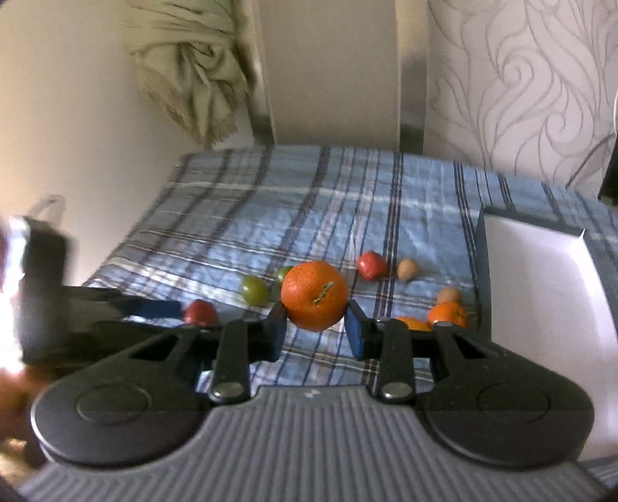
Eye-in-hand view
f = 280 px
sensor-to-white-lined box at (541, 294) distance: 10 inches.
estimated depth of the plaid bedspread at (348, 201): 16 inches.
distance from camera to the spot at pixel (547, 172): 20 inches.
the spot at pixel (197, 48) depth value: 18 inches.
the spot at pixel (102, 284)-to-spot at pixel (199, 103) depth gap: 7 inches.
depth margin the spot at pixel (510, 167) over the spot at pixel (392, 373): 19 inches.
